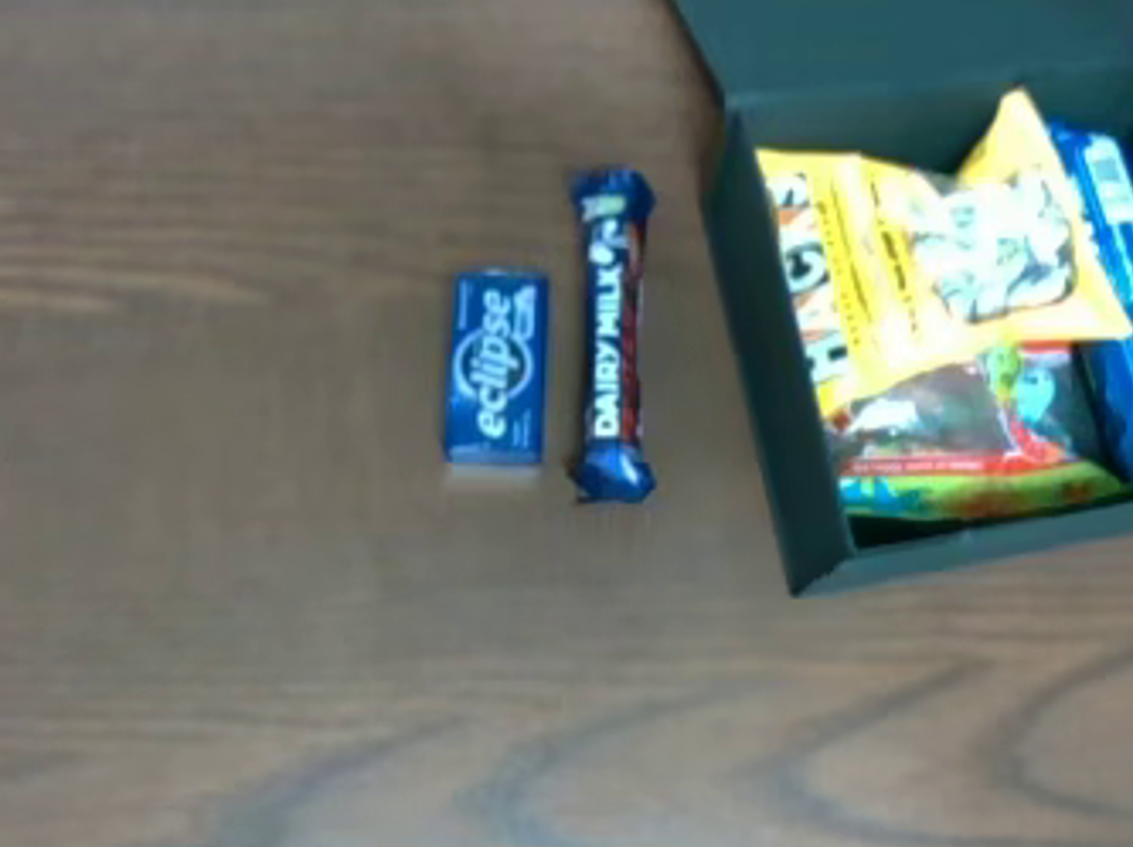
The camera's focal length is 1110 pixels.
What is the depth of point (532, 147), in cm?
49.4
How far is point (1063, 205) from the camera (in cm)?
44.7
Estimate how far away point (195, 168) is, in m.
0.474
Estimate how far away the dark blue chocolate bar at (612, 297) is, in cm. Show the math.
Physical size ≈ 14.3 cm
Opposite edges: (612, 168), (612, 498)
Size in the image = 498 - 168 = 330 px
Depth = focal length * physical size / size in the image = 1110 * 14.3 / 330 = 48.1 cm
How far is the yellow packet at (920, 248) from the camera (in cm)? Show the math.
Physical size ≈ 12.5 cm
Opposite edges: (790, 284), (1079, 206)
Size in the image = sqrt((1079 - 790)^2 + (284 - 206)^2) = 299 px
Depth = focal length * physical size / size in the image = 1110 * 12.5 / 299 = 46.4 cm
